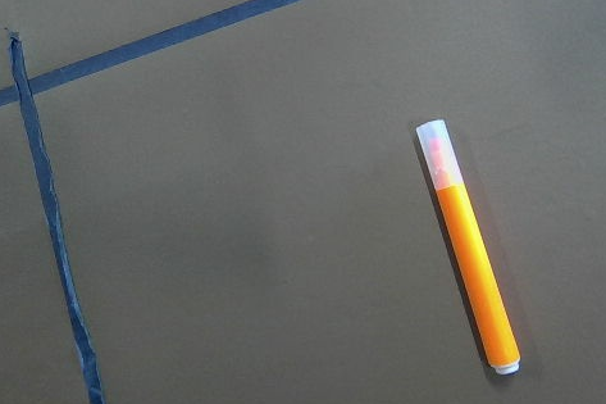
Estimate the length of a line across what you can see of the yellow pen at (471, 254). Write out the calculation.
True span ≈ 13.5 cm
Edges: (430, 121), (508, 374)
Apparent span = √((508 - 430)² + (374 - 121)²) = 265 px
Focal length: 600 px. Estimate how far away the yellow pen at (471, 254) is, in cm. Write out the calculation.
Distance from the camera = focal length · true span / apparent span = 600 · 13.5 / 265 = 30.6 cm
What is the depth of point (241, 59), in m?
0.347
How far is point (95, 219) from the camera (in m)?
0.346
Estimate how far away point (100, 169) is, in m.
0.349
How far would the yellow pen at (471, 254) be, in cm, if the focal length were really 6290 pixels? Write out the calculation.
Distance from the camera = focal length · true span / apparent span = 6290 · 13.5 / 265 = 320.4 cm
